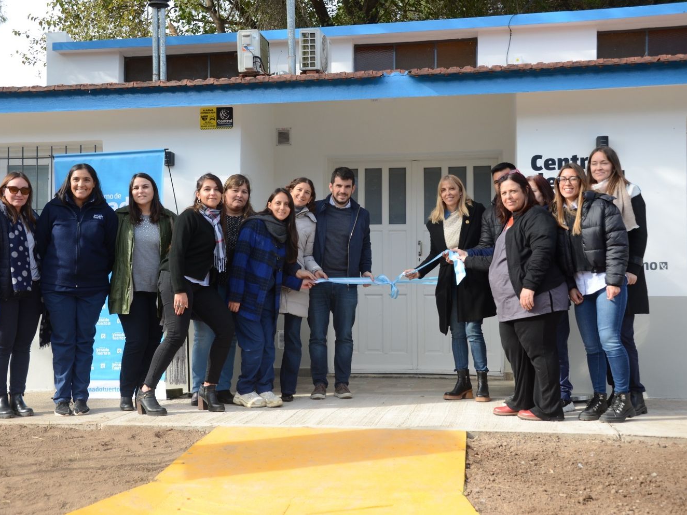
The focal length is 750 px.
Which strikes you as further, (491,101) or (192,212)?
(491,101)

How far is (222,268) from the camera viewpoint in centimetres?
574

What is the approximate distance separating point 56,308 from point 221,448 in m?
1.86

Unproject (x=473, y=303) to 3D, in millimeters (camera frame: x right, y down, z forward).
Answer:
(1024, 360, 5905)

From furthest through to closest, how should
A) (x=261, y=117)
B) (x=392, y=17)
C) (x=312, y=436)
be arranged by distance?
1. (x=392, y=17)
2. (x=261, y=117)
3. (x=312, y=436)

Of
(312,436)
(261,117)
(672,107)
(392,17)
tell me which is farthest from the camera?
(392,17)

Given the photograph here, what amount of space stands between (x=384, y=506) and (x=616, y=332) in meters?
2.34

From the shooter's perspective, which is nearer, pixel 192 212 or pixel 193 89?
pixel 192 212

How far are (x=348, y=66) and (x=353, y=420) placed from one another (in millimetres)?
6670

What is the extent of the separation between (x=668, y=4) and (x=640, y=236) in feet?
19.4

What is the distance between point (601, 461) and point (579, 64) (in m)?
3.42

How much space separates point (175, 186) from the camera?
7.09m

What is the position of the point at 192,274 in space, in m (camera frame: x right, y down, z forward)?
(-1.11, 0.13, 5.46)

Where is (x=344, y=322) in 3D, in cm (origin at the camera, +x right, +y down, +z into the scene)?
(1, 55, 630)

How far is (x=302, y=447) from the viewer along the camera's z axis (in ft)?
15.5

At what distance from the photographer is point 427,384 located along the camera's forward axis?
7504mm

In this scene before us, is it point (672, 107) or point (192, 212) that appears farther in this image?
point (672, 107)

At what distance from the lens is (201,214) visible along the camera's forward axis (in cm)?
560

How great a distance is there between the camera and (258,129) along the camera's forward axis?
7.74m

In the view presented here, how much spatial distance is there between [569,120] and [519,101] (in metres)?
0.47

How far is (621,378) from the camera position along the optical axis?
5.19 meters

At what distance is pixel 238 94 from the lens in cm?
680

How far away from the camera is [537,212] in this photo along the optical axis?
16.9 feet
